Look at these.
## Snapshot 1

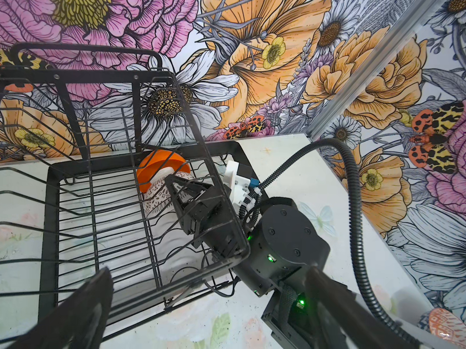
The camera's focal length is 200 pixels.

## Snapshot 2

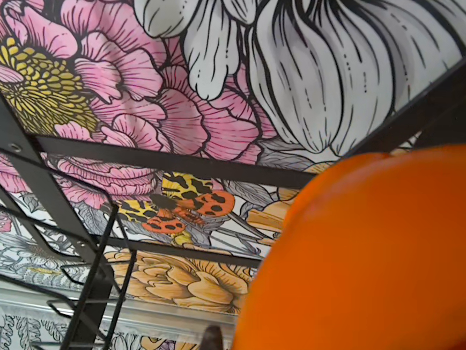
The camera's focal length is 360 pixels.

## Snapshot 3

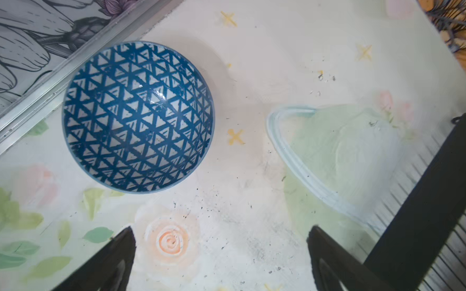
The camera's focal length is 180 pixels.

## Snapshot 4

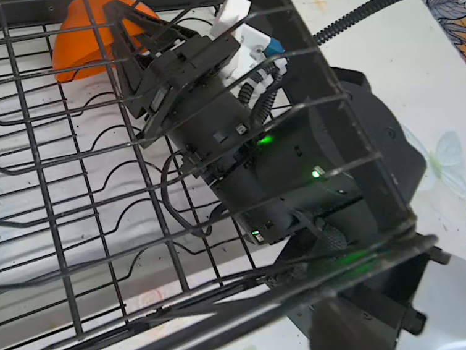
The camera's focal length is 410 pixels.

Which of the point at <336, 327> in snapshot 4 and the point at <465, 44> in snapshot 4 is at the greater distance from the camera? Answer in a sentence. From the camera's viewpoint, the farther of the point at <336, 327> in snapshot 4 and the point at <465, 44> in snapshot 4 is the point at <465, 44> in snapshot 4.
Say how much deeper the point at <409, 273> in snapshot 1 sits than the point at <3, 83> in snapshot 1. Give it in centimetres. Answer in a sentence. The point at <409, 273> in snapshot 1 sits deeper in the scene than the point at <3, 83> in snapshot 1, by 44.6 cm.
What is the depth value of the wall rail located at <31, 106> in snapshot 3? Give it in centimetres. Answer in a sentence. The wall rail located at <31, 106> in snapshot 3 has a depth from the camera of 19.6 cm.
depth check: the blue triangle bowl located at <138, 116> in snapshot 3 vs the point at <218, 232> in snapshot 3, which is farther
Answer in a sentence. Depth comparison of the blue triangle bowl located at <138, 116> in snapshot 3 and the point at <218, 232> in snapshot 3: the farther is the point at <218, 232> in snapshot 3.
